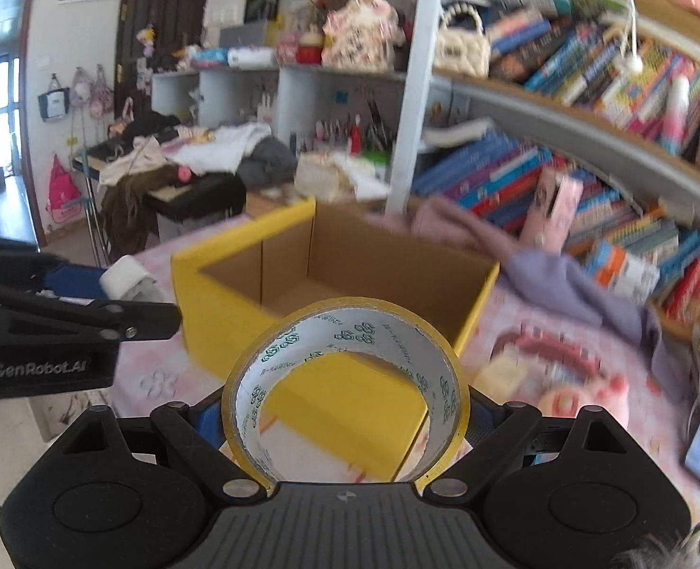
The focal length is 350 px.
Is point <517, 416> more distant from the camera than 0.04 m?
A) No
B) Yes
B
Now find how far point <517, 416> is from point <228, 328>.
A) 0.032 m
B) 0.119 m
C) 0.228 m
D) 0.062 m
C
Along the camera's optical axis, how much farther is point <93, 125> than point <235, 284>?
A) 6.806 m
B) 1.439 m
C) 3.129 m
B
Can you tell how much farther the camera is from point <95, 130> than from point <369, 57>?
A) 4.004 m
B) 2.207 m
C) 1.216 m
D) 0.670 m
C
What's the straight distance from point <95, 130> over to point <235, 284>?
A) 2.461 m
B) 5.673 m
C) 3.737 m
A
